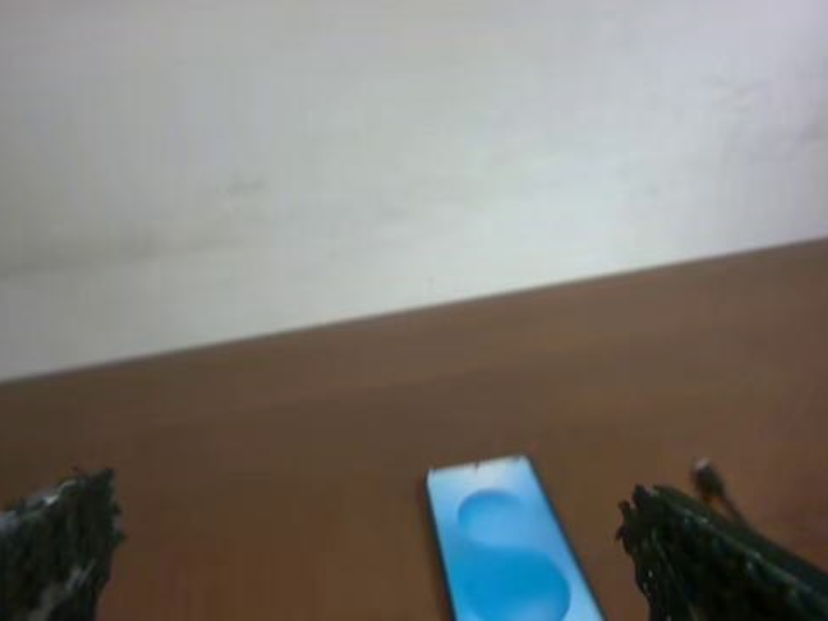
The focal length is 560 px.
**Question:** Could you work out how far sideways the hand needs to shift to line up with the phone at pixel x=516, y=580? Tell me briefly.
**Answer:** Estimate: 75 millimeters right.

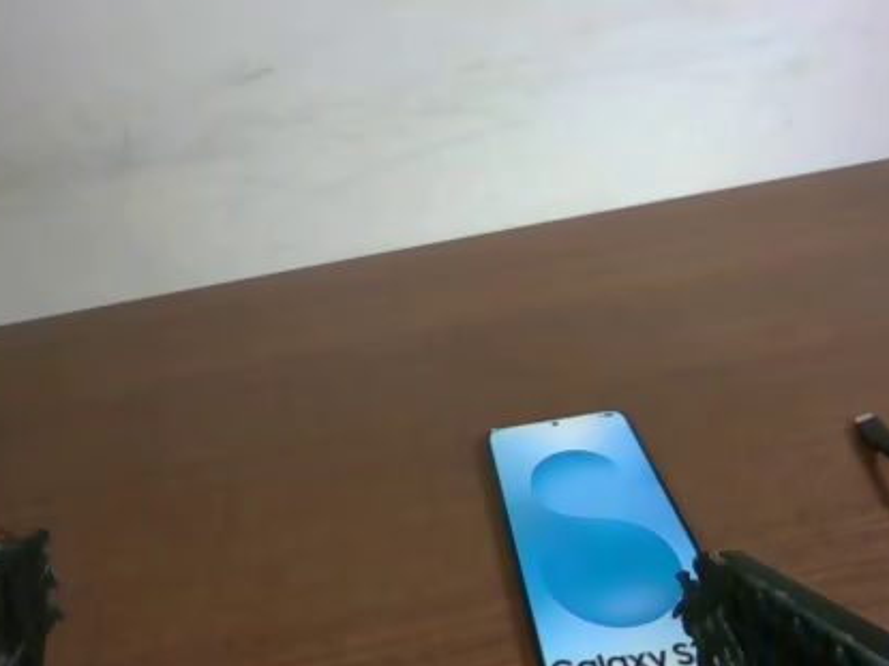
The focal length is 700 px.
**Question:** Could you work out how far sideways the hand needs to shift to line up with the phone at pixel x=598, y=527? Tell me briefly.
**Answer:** Estimate: 97 millimeters right.

